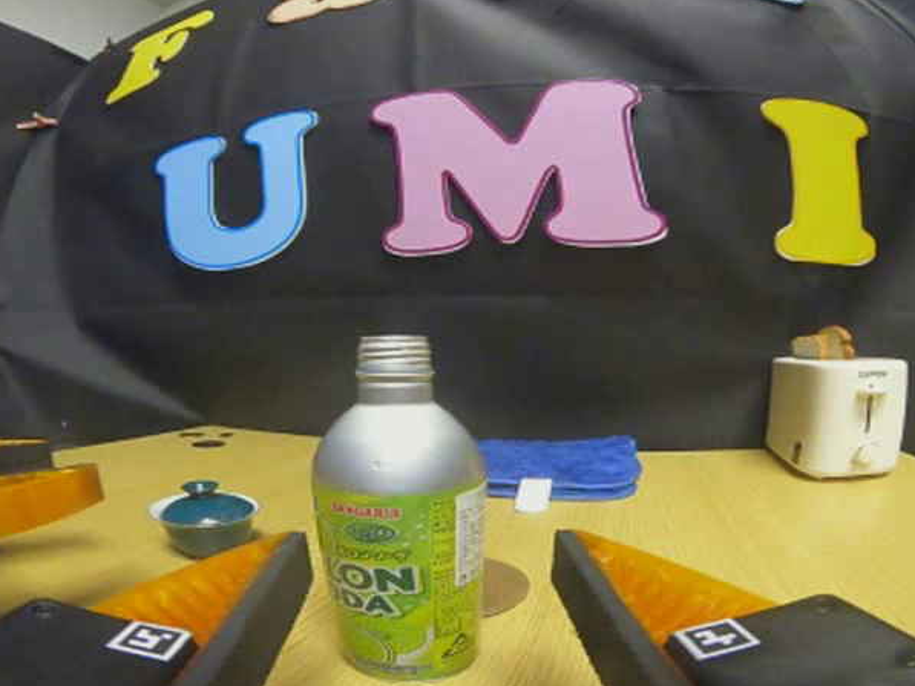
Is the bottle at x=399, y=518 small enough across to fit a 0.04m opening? no
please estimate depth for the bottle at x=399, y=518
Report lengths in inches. 7.0in.
